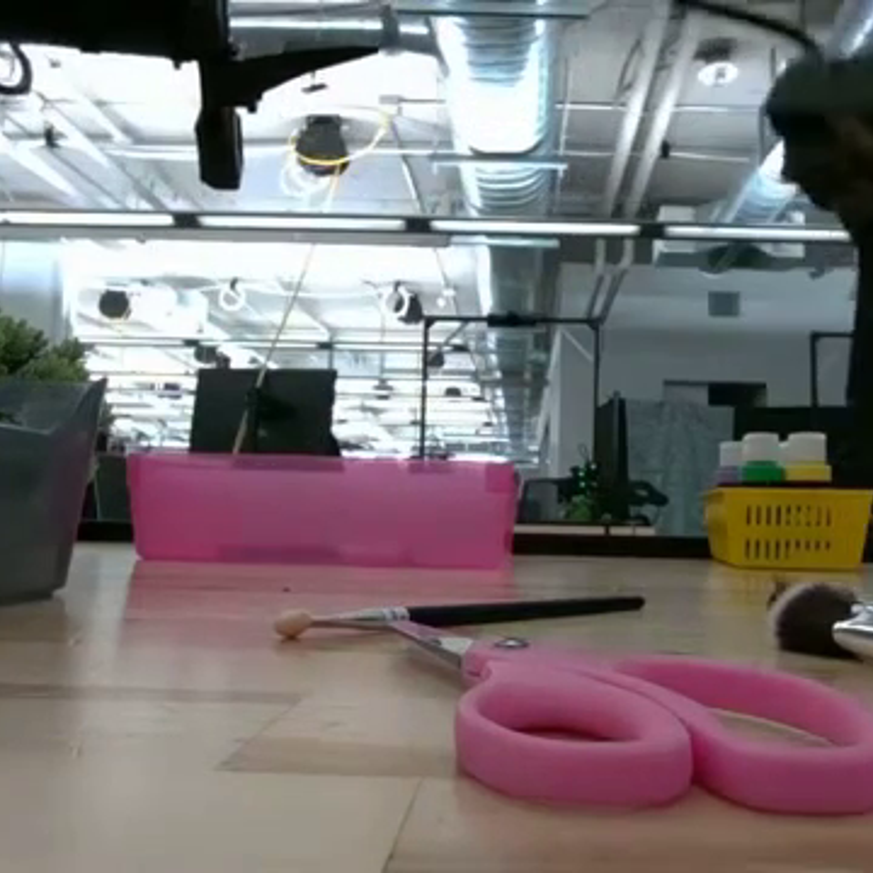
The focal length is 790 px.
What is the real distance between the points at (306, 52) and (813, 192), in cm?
26.9
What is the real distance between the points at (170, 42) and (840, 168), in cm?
32.7
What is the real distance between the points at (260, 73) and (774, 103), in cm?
27.4
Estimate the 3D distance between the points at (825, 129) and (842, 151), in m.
0.088
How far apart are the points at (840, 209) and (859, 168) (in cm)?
5.4
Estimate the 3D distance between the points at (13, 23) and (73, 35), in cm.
2.6
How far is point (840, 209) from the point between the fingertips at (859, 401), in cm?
7.6
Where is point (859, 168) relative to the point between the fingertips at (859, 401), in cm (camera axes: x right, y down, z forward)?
1.0, -10.2, 2.4
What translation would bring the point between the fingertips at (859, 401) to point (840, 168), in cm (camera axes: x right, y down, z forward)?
0.3, -10.3, 2.6
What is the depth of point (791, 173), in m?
0.358
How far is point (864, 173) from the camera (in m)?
0.347
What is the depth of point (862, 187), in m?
0.359
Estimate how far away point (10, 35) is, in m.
0.388
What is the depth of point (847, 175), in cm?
35.1
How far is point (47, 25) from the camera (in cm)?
38.3
